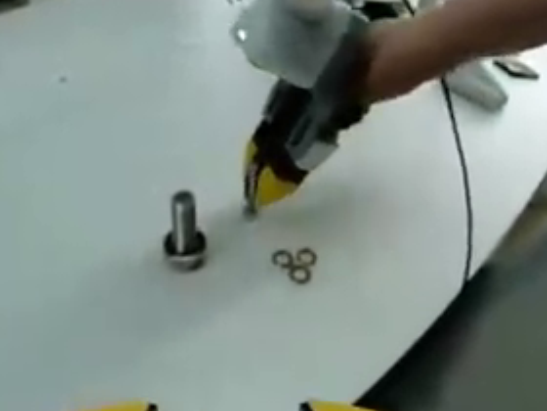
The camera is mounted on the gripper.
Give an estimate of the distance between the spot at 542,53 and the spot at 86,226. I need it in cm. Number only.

148.5

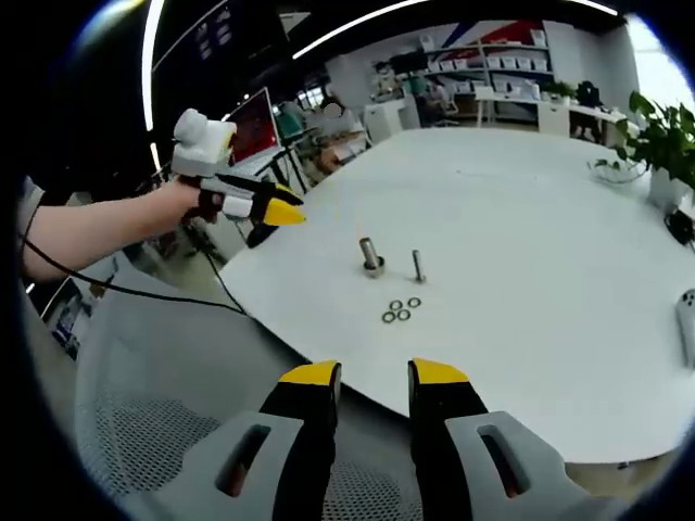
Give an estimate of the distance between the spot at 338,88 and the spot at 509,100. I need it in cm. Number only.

395.5

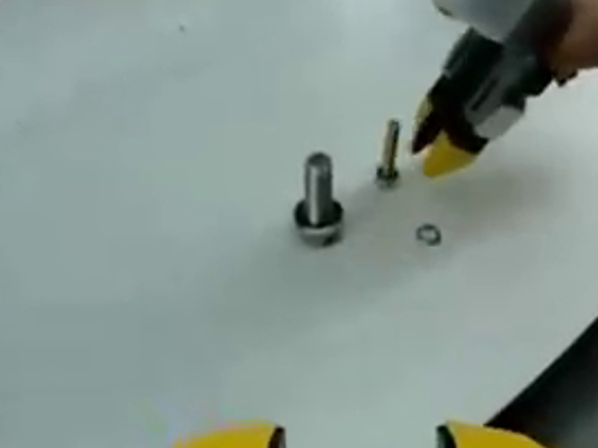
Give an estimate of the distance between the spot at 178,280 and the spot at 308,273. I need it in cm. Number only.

9.3

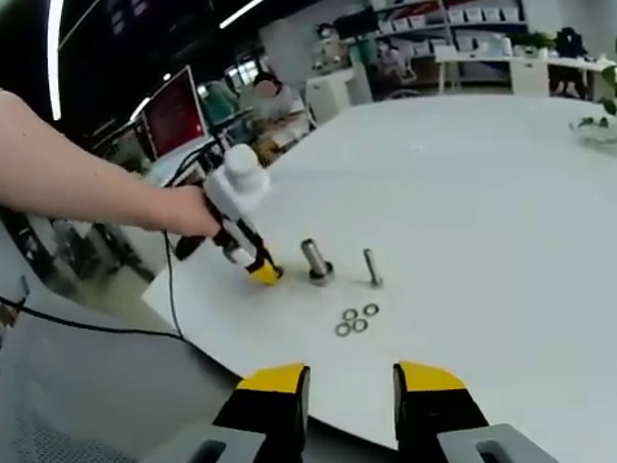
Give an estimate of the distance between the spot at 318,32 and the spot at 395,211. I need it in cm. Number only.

537.6

